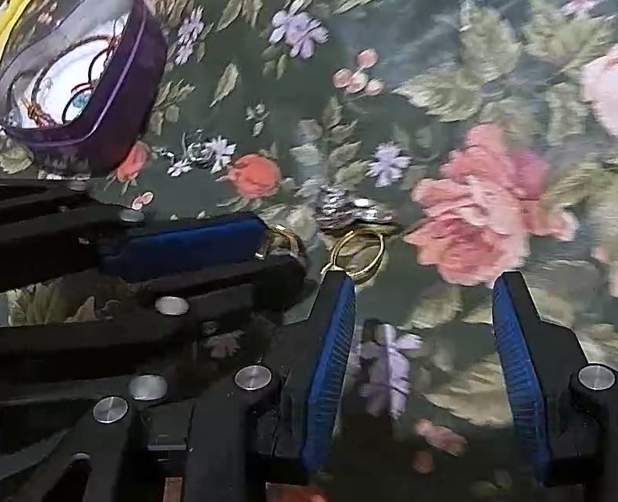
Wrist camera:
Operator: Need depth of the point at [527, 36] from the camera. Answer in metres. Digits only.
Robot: 0.139
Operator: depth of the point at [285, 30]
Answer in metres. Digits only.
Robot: 0.175
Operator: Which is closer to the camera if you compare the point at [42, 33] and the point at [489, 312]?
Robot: point at [489, 312]
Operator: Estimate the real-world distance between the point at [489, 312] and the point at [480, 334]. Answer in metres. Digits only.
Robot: 0.007
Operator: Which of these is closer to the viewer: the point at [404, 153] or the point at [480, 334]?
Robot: point at [480, 334]
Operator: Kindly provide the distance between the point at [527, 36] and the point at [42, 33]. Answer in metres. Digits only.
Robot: 0.297
